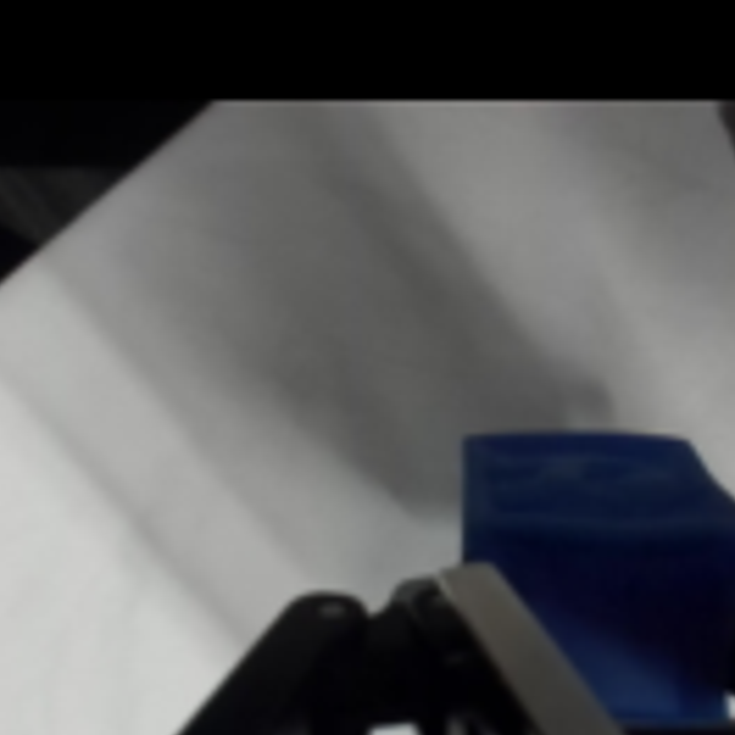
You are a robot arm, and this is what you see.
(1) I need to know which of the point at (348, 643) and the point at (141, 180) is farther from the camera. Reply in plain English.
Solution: Measured from the camera, the farther of the point at (348, 643) and the point at (141, 180) is the point at (141, 180).
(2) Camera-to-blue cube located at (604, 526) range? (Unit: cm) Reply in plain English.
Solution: By my estimate, the blue cube located at (604, 526) is 11.7 centimeters from the camera.
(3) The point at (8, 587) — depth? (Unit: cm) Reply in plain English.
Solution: By my estimate, the point at (8, 587) is 23.7 centimeters from the camera.
